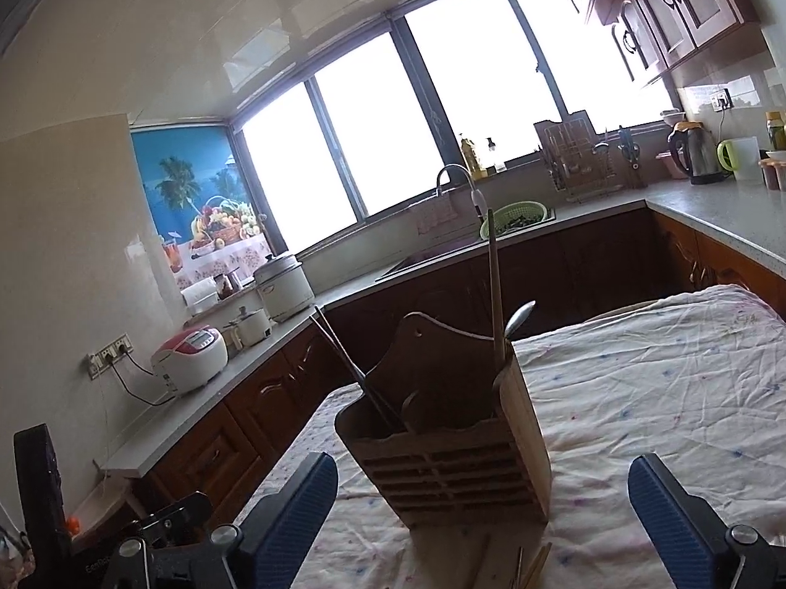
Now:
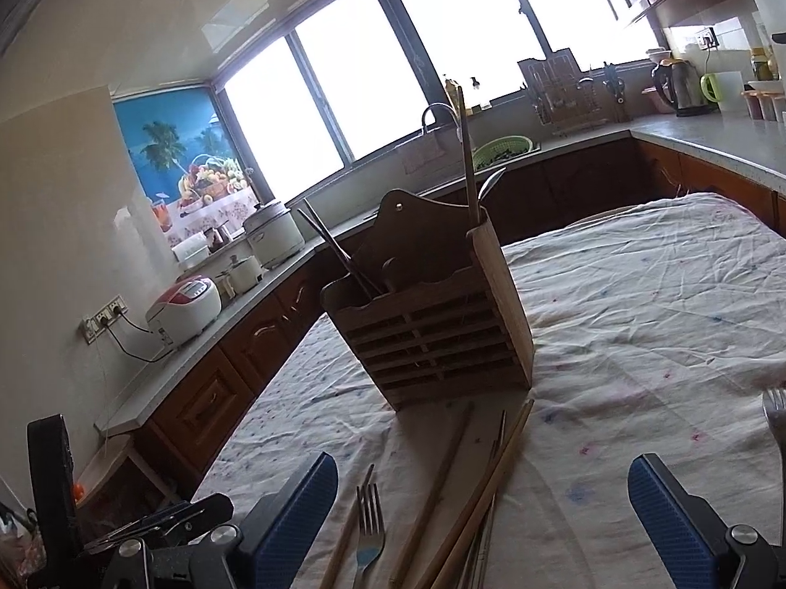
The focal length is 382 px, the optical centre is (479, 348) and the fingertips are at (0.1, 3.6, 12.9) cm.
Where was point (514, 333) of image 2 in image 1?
[534, 475]
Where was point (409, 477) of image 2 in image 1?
out of view
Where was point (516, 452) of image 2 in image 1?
out of view
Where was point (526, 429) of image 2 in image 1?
[542, 572]
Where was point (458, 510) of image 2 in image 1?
out of view
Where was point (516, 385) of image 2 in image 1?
[534, 520]
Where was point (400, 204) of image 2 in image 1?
[420, 333]
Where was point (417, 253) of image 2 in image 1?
[436, 382]
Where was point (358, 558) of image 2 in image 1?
out of view
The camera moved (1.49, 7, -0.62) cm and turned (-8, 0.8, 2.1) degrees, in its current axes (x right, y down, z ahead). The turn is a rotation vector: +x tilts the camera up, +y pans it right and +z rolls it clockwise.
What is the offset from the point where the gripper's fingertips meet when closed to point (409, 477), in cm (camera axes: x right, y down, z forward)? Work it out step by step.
Match in image 1: out of view, so can't triangulate
Depth ≈ 28.2 cm
Right of the camera ≈ -5.5 cm
Down from the camera ≈ 10.1 cm
From the fingertips = (right, down, depth) - fingertips = (-5.5, 10.1, 28.2) - (0.1, 3.6, 12.9) = (-5.6, 6.5, 15.3) cm
Would closing now pinch that exact spot? no
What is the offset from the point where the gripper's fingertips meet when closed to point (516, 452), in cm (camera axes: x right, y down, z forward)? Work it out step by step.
Match in image 1: out of view, so can't triangulate
Depth ≈ 26.5 cm
Right of the camera ≈ 2.6 cm
Down from the camera ≈ 7.4 cm
From the fingertips = (right, down, depth) - fingertips = (2.6, 7.4, 26.5) - (0.1, 3.6, 12.9) = (2.5, 3.8, 13.6) cm
Would closing now pinch that exact spot? no
